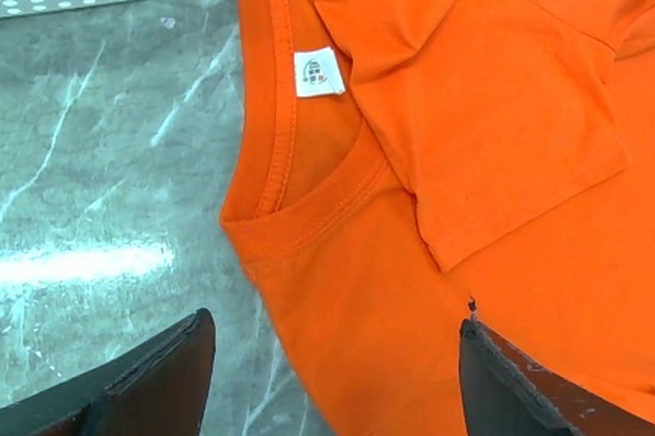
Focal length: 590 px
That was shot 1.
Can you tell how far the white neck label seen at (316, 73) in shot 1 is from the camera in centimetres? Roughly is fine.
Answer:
32
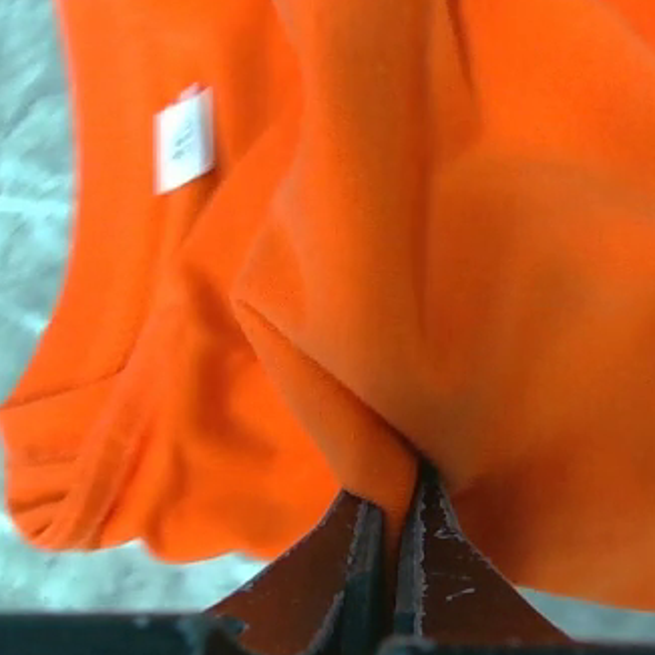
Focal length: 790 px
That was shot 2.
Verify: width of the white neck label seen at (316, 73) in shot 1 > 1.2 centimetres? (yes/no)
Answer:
Yes.
